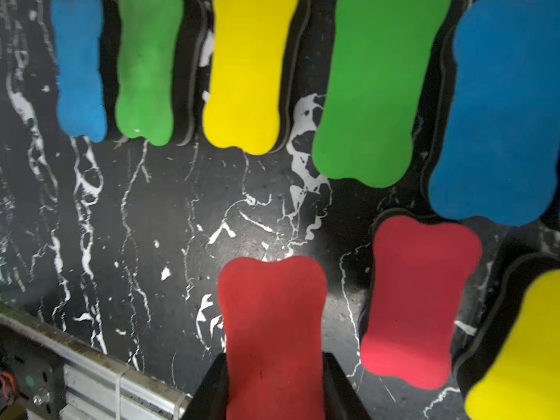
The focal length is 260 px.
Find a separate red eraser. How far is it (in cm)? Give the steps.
Position in the image: (271, 296)
Endpoints: (226, 352), (321, 351)
Size in pixels = sqrt((321 - 226)**2 + (352 - 351)**2) = 95 px
Real size ~ 2.9 cm
Distance = focal length * real size / size in pixels = 260 * 2.9 / 95 = 7.9 cm
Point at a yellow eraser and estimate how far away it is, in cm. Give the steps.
Position in the image: (255, 5)
Endpoints: (212, 61), (291, 67)
Size in pixels = sqrt((291 - 212)**2 + (67 - 61)**2) = 79 px
Real size ~ 3.6 cm
Distance = focal length * real size / size in pixels = 260 * 3.6 / 79 = 11.8 cm
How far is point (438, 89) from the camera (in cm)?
11.0
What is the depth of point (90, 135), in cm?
15.3
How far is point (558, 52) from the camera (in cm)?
8.4
